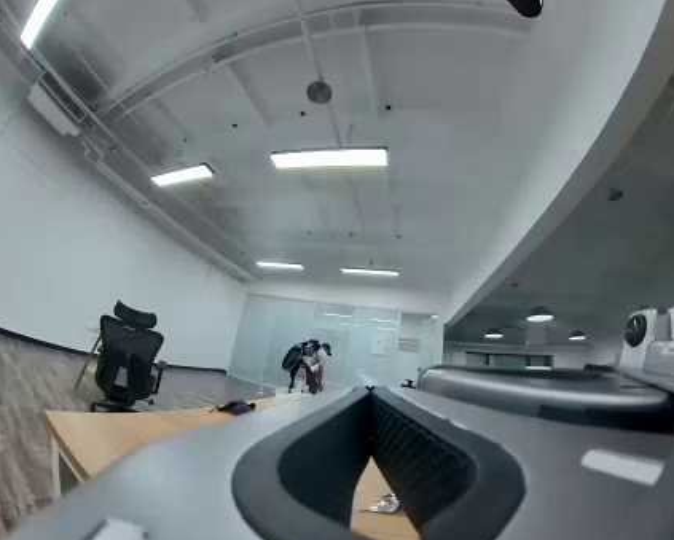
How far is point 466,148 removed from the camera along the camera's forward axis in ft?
8.51

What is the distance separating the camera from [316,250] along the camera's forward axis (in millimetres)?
6492

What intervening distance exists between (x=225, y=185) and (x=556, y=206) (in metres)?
5.02

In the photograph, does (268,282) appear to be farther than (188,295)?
Yes

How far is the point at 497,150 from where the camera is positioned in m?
2.42

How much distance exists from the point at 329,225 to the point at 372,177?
1819 millimetres

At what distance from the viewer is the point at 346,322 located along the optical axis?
6210mm

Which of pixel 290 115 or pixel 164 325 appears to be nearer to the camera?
pixel 290 115

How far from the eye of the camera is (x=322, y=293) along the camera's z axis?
6700mm

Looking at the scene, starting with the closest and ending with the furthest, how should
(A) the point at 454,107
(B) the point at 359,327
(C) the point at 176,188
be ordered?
(A) the point at 454,107, (C) the point at 176,188, (B) the point at 359,327

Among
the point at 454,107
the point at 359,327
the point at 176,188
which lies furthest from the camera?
the point at 359,327

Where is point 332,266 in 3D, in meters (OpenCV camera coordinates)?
(-0.143, -0.094, 6.932)

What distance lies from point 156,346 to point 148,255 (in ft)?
11.17

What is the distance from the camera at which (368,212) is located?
14.535 ft

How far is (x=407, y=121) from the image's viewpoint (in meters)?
2.50

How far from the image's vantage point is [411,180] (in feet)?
11.20

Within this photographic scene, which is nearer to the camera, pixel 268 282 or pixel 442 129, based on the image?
pixel 442 129

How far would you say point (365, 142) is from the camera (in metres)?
2.93

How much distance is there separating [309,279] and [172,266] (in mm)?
3523

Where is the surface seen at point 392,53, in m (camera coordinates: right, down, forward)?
(0.461, -2.082, 1.791)

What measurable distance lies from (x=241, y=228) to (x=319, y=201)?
8.875 feet

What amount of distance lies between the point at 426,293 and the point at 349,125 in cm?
471.5

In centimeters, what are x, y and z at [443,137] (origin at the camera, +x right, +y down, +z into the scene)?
(127.6, -165.6, 255.4)
